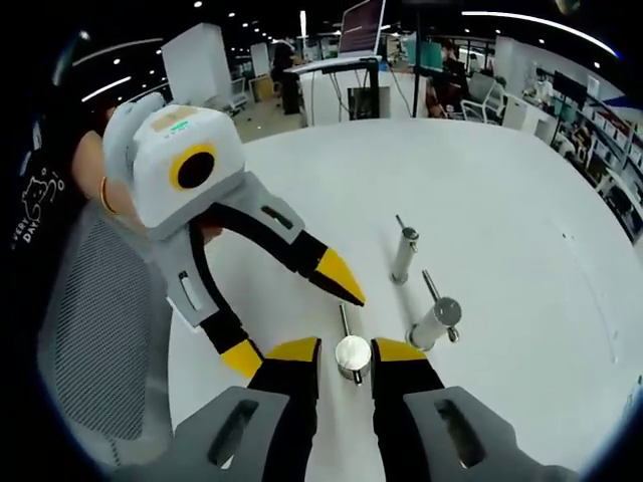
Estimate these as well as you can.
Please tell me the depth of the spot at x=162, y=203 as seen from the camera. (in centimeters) around 8.0 cm
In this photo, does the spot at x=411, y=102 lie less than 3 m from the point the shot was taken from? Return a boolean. true
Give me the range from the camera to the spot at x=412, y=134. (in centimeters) around 42.0 cm
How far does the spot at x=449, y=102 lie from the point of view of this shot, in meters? around 1.562 m
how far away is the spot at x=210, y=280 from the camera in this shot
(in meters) around 0.114 m
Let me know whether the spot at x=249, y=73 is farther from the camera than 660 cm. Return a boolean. false
